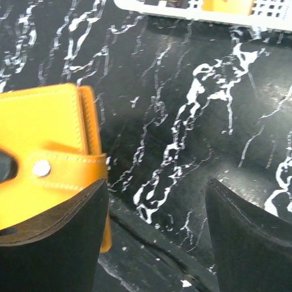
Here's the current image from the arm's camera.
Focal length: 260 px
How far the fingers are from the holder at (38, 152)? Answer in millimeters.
71 mm
